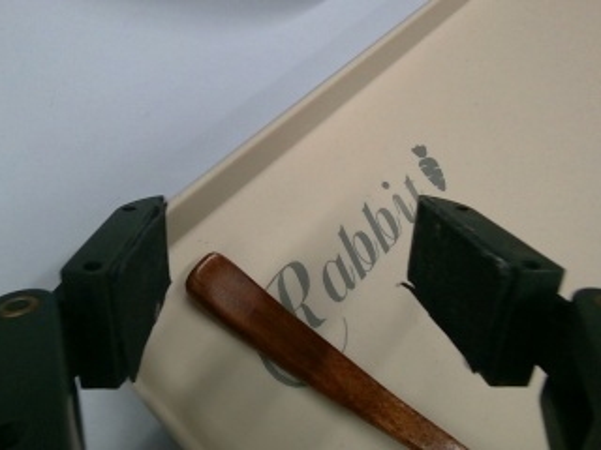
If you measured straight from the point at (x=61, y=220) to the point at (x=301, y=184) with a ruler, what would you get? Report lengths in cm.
7.9 centimetres.
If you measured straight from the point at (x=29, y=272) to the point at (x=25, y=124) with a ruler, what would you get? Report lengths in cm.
5.2 centimetres.
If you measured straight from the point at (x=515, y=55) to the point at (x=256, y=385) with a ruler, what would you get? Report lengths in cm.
18.8 centimetres.
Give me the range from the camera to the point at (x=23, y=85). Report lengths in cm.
13.2 centimetres.
